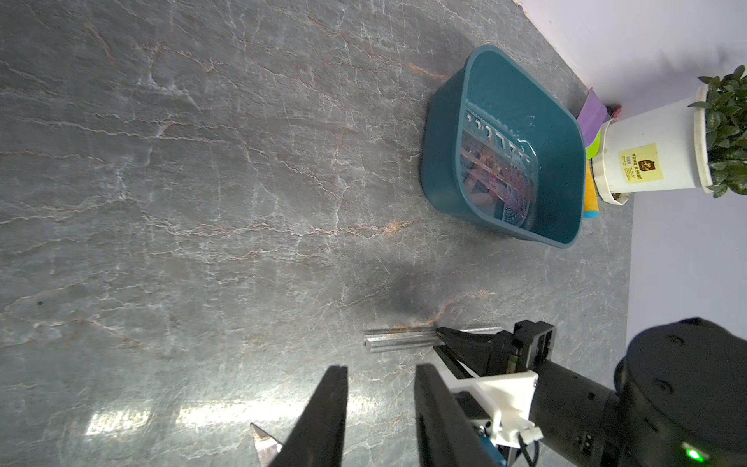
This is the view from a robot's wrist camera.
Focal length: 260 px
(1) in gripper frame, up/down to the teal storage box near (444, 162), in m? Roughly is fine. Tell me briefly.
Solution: It's 0.03 m up.
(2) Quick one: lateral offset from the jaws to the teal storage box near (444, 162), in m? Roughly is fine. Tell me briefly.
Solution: 0.06 m to the right, more or less.
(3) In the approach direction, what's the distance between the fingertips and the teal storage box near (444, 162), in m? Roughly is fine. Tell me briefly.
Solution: I'd say 0.18 m.
